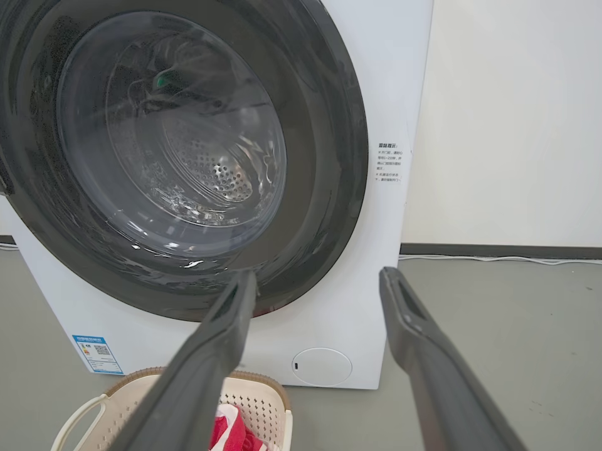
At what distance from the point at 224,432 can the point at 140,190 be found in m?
0.38

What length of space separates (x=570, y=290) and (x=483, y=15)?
2.207 ft

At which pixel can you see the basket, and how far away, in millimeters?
(263, 395), 477 millimeters

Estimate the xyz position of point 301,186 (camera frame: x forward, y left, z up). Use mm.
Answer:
(336, -1, 42)

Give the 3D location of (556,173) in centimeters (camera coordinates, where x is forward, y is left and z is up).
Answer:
(73.5, -64.0, 13.0)

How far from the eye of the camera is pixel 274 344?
52.8 cm

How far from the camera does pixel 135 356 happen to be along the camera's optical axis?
0.59m

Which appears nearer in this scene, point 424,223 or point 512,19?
point 512,19

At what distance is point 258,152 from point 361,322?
29.8 centimetres

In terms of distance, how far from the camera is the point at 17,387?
64.8 centimetres

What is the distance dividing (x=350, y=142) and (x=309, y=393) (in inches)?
18.98

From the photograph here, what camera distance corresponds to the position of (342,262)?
42.3 cm

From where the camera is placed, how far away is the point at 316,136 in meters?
0.31

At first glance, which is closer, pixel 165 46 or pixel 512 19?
pixel 165 46

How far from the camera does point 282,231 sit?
14.60 inches

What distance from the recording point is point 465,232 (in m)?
0.86

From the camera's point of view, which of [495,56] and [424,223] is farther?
[424,223]

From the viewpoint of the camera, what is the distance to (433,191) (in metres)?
0.81
